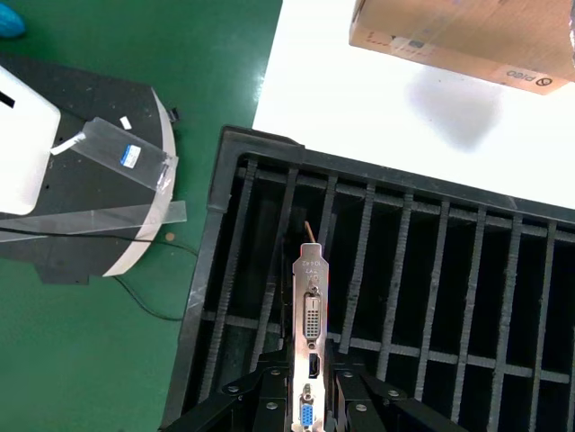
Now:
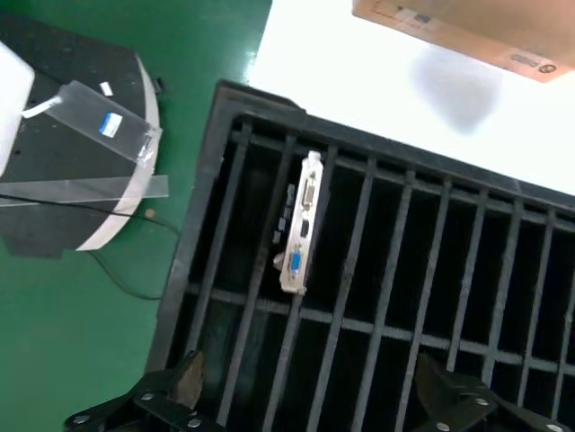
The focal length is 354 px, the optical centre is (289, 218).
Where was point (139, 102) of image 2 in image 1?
[156, 133]
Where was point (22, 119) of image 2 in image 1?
[51, 156]
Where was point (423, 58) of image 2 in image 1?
[420, 81]
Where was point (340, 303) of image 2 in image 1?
[348, 324]
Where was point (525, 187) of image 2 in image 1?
[521, 204]
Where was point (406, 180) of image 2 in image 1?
[405, 203]
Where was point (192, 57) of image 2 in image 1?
[204, 85]
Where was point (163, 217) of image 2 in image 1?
[183, 240]
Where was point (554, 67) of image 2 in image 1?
[551, 80]
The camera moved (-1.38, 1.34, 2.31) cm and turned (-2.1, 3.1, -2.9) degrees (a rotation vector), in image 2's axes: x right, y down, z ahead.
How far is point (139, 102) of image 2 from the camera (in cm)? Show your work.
In image 1: (156, 133)
Lens distortion: small
Without the rotation = (156, 133) rotated by (2.1, -3.1, 2.9) degrees = (137, 110)
Parallax in y = 110 - 102 = 8 px, too small to triangulate
Depth by eye ≈ 86.6 cm
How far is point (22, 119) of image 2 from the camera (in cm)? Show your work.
In image 1: (51, 156)
Lens distortion: small
Without the rotation = (51, 156) rotated by (2.1, -3.1, 2.9) degrees = (24, 127)
Parallax in y = 127 - 119 = 8 px, too small to triangulate
Depth by eye ≈ 81.4 cm
